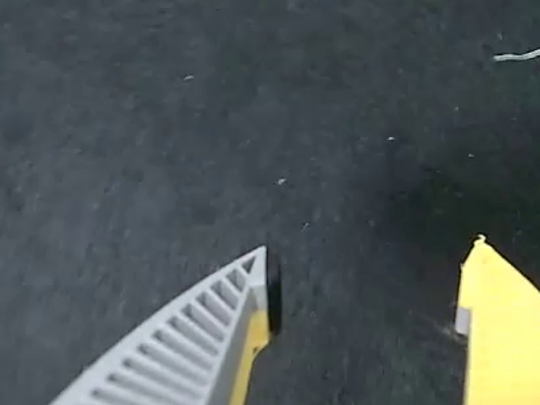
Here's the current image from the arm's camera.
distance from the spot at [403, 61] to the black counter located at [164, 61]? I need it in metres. Straight line: 0.067 metres.
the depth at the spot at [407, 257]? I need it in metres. Roughly 0.170 metres from the viewpoint.
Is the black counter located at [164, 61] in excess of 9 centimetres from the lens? Yes.
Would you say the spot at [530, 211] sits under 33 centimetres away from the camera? Yes.
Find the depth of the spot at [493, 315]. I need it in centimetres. Roughly 9.8 centimetres from the viewpoint.
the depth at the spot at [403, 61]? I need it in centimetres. About 16.5 centimetres from the camera.
